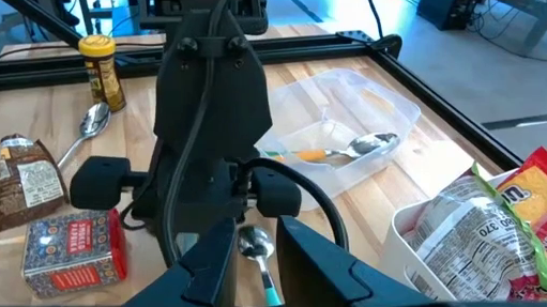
In the tool frame, the up-or-down offset from the tool line to the blue-handled utensil is 13.4 centimetres down.
Along where the gripper points, the separation between its tips and the blue-handled utensil is 21.9 centimetres.
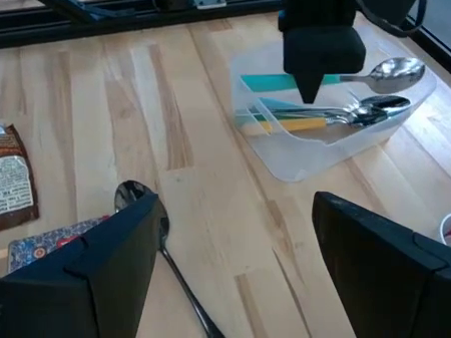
Along where the gripper points, the separation between its tips and the spoon at (130, 191) is 18.0 centimetres.
